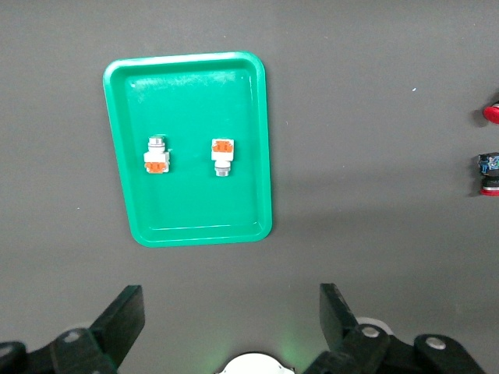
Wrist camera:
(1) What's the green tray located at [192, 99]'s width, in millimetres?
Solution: I'd estimate 262 millimetres.
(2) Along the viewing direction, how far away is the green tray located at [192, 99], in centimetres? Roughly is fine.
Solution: The depth is 52 centimetres.
